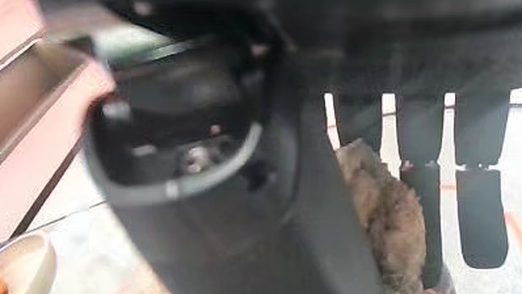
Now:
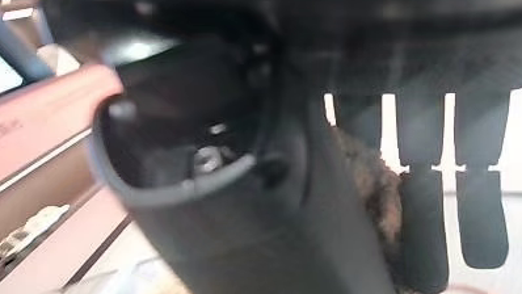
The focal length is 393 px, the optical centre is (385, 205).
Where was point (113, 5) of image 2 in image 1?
on the gripper
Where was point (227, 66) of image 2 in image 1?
on the gripper
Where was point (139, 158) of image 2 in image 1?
on the gripper
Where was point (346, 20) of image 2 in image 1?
on the gripper
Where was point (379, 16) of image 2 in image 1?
on the gripper
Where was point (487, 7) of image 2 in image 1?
on the gripper
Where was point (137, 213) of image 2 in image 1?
on the gripper
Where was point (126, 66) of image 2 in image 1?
on the gripper
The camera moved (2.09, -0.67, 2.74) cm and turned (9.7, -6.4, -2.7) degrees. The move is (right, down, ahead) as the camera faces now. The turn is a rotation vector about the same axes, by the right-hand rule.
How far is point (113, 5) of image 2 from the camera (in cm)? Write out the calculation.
In image 1: it moves with the camera, so can't triangulate
Depth by eye ≈ 4.6 cm
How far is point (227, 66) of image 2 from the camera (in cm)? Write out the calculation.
In image 1: it moves with the camera, so can't triangulate
Depth by eye ≈ 4.9 cm
